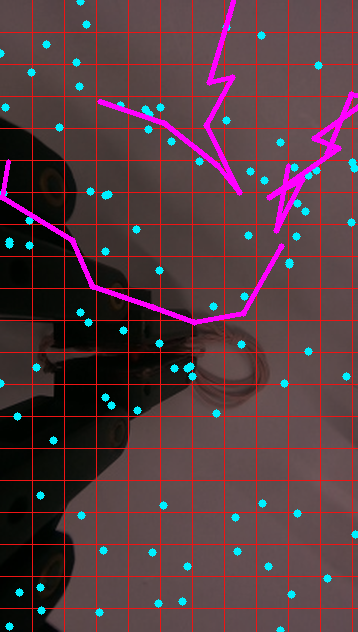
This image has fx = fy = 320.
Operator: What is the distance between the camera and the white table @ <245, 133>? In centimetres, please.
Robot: 11.8 cm.
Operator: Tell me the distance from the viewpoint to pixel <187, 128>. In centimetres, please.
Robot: 11.7 cm.
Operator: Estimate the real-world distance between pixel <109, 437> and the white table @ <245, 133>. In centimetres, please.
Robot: 11.3 cm.
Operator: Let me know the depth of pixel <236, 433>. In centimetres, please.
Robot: 11.7 cm.
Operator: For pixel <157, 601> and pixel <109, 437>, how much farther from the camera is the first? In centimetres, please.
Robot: 4.4 cm.
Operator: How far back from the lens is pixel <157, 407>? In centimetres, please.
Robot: 11.6 cm.
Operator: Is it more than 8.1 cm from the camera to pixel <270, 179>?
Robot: Yes.
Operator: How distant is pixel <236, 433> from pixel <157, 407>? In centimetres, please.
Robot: 3.0 cm.
